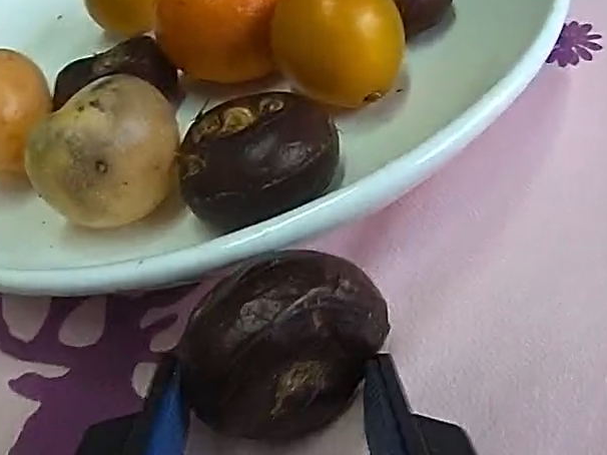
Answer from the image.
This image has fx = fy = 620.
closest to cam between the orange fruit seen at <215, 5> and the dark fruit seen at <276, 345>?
The dark fruit, I think.
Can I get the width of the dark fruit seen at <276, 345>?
Roughly 3.5 centimetres.
